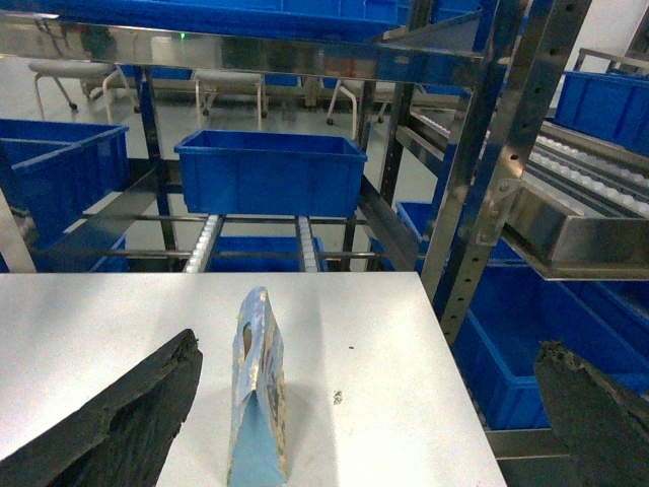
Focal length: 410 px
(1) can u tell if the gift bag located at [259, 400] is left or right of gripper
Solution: Left
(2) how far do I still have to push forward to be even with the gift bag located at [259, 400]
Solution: 13.9 cm
